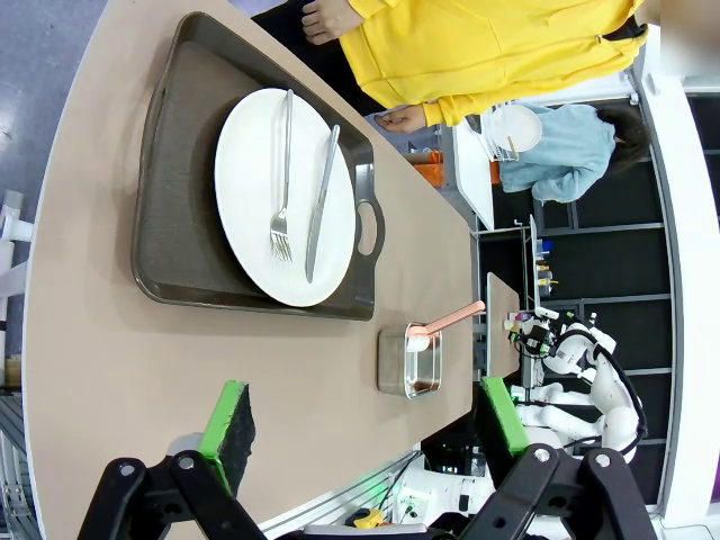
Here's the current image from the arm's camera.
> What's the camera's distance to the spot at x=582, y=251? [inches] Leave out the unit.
168.6
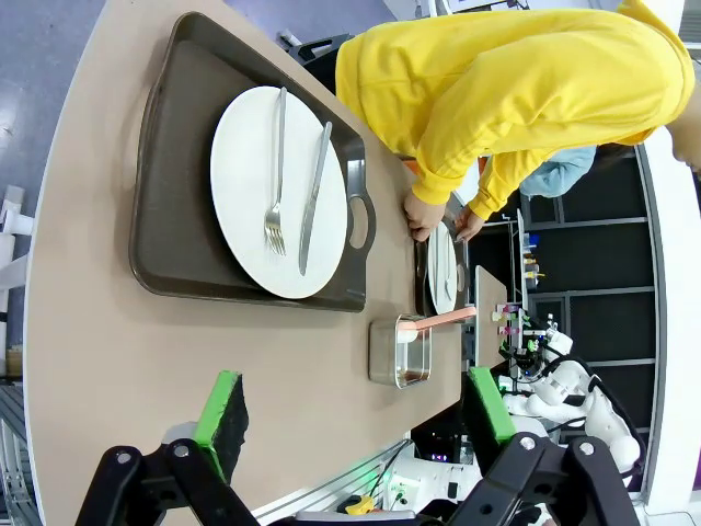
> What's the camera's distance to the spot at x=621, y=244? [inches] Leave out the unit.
149.4
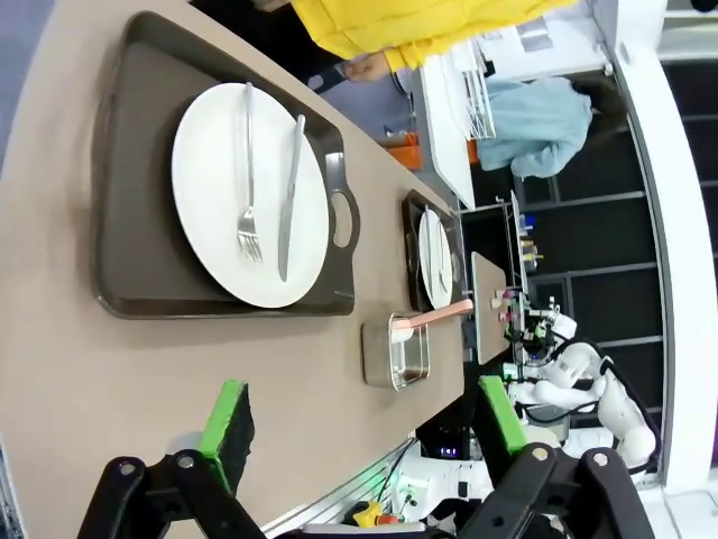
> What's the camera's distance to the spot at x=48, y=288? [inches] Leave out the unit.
9.3
